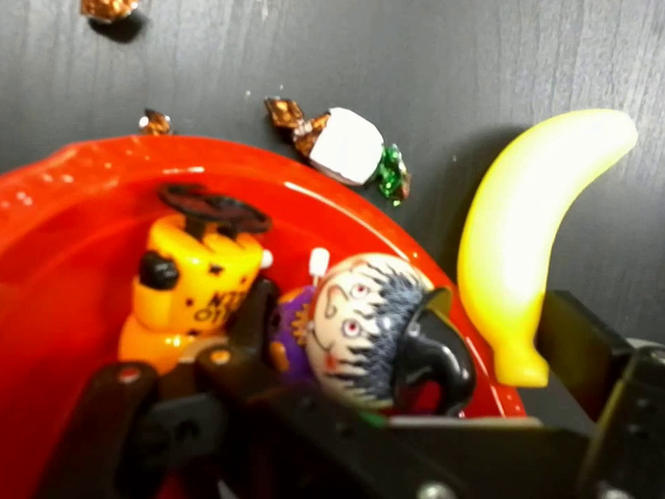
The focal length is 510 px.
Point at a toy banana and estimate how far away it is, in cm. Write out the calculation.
Position in the image: (515, 235)
Endpoints: (490, 345), (576, 110)
Apparent size = √((576 − 490)² + (345 − 110)²) = 250 px
Physical size ≈ 8.5 cm
Depth = focal length × physical size ÷ apparent size = 510 × 8.5 ÷ 250 = 17.3 cm
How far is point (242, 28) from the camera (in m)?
0.166
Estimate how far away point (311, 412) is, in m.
0.090
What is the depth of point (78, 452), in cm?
8.6
